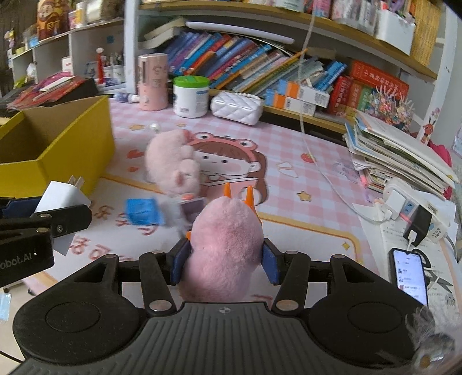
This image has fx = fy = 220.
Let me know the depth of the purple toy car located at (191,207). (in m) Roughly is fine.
0.25 metres
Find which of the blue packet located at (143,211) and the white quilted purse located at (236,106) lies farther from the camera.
the white quilted purse
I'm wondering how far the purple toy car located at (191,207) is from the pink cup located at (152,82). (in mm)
441 millimetres
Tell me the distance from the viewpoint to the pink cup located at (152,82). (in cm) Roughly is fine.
51 centimetres
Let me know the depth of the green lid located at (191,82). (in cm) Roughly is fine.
48 centimetres
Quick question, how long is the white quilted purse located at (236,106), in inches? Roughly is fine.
5 inches
